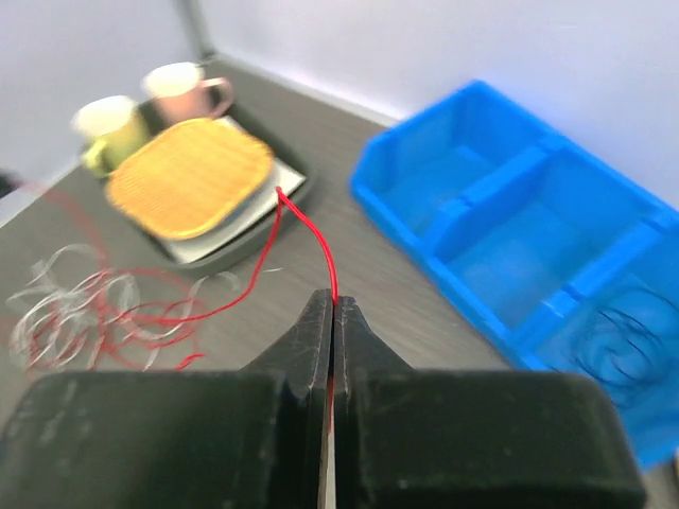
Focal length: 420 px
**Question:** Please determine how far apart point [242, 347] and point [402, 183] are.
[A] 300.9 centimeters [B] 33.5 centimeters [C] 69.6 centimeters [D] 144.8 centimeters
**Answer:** B

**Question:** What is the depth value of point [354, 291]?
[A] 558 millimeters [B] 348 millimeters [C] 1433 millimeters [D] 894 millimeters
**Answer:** A

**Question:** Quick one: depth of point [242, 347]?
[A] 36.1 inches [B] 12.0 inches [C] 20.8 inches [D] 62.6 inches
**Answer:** C

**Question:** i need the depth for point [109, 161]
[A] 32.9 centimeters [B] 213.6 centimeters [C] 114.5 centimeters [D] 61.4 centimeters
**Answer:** D

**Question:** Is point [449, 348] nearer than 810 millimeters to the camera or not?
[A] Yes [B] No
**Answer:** A

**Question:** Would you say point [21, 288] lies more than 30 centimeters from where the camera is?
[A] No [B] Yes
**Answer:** B

